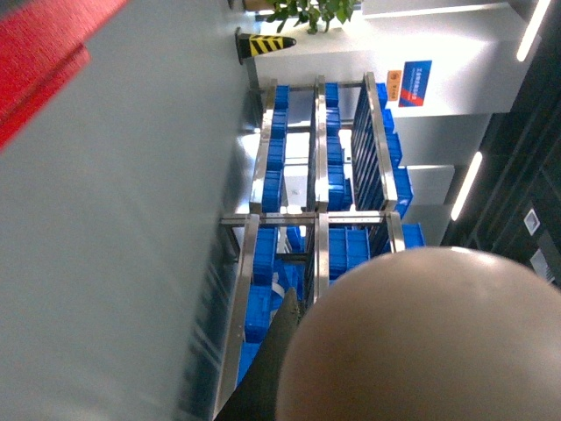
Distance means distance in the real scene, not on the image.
> Distance from point (x=476, y=269) to point (x=443, y=253)? Roughly is fine.
Measured point to point, point (x=443, y=253) and point (x=476, y=269) are 1 centimetre apart.
> Estimate depth: point (x=307, y=338). Roughly is fine.
Along the camera's viewing axis, point (x=307, y=338) is 9 centimetres out.
> Between point (x=503, y=271) and point (x=307, y=338), how far is it? Roughly is fine.
Straight-line distance, point (x=307, y=338) to point (x=503, y=271): 5 centimetres.
> Work out how far point (x=413, y=388) is from the camera's viewpoint. Roughly is fine.
The z-distance from the camera to point (x=413, y=388) is 7 centimetres.
